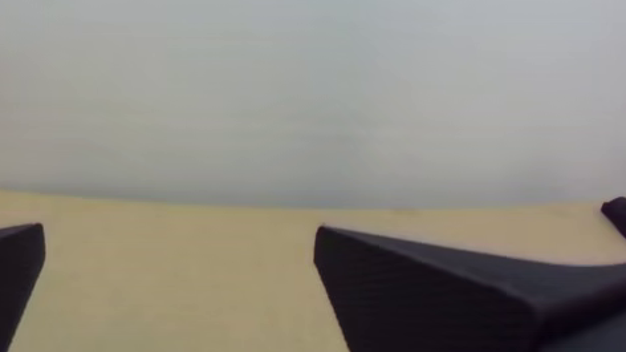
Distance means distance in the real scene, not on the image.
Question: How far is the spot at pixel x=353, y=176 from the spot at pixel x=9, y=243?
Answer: Around 61 centimetres, point to point.

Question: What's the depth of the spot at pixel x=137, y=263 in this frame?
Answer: 34 centimetres, roughly.

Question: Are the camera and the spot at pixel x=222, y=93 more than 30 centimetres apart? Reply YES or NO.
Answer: YES.

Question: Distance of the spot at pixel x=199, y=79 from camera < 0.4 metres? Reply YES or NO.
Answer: NO.

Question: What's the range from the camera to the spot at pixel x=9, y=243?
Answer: I'd say 8 centimetres.

